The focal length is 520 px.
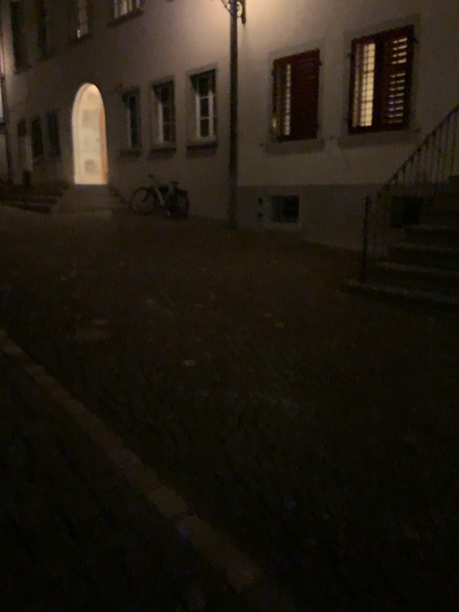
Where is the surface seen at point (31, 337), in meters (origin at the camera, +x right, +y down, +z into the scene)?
(-1.60, 0.31, 4.17)

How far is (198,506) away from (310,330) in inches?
103

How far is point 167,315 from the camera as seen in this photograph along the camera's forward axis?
191 inches

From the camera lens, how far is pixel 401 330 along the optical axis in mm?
4711

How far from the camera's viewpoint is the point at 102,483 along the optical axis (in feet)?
7.77

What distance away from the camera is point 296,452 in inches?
107

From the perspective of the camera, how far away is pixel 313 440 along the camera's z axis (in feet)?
9.28

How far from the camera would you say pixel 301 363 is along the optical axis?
3863mm

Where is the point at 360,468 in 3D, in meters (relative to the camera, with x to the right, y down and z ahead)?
(0.67, 0.85, 2.59)

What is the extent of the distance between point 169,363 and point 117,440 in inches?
42.1

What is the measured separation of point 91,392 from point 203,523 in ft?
4.55

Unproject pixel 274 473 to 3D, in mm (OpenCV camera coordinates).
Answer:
(227, 852, 2523)

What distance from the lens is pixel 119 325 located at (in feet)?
14.9

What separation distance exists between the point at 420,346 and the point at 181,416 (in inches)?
90.1

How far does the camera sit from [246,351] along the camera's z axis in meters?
4.03

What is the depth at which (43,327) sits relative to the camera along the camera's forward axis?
4.41 meters
